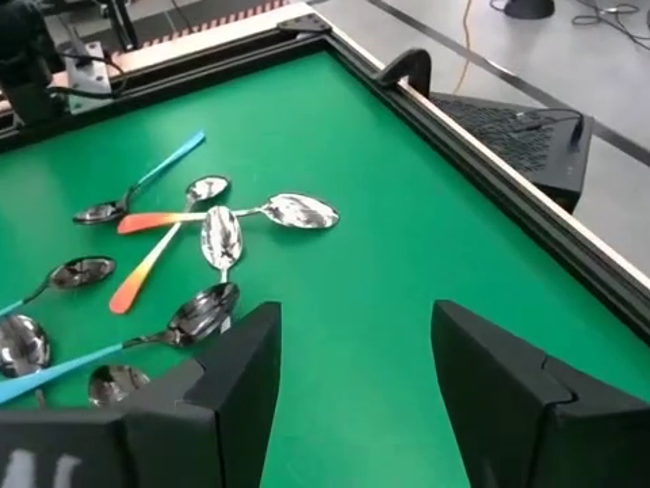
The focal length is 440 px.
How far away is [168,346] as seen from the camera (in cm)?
31.8

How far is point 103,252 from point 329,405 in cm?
24.7

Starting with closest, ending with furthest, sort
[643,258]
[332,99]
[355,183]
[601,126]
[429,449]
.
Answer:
[429,449] → [355,183] → [332,99] → [643,258] → [601,126]

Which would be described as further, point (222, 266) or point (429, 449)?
point (222, 266)

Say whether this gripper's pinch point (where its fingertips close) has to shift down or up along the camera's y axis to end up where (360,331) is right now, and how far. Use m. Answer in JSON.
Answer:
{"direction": "down", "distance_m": 0.043}

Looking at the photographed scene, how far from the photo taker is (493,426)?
76 mm

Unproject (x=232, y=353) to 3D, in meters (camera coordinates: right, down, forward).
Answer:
(-0.016, 0.018, 0.074)

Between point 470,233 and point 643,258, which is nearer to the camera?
point 470,233

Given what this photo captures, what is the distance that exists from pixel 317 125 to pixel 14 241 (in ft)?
1.068

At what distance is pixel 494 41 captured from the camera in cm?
233.8

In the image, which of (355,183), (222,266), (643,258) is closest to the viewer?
(222,266)

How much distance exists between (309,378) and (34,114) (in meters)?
0.451

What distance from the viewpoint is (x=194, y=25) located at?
9.089ft

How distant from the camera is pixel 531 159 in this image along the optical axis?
0.828 meters

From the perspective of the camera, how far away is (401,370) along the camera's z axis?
294 millimetres

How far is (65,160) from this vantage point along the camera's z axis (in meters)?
0.482

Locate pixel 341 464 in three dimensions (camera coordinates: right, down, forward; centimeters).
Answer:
(1.0, 13.0, 25.8)

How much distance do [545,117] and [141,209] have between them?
0.802 m

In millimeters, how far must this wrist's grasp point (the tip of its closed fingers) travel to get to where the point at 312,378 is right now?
199

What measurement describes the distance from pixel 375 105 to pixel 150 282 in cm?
31.4

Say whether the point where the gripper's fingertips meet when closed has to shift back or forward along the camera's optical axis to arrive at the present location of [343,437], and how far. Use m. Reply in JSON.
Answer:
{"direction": "forward", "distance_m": 0.158}

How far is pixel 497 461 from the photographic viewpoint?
75 millimetres

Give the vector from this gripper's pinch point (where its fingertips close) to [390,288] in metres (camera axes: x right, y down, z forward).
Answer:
(0.043, 0.015, 0.229)

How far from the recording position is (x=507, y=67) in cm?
215.6

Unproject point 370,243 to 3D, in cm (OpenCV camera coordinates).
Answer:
(3.8, 0.0, 37.1)

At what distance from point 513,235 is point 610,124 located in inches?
71.46

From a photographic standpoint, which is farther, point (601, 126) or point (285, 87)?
point (601, 126)
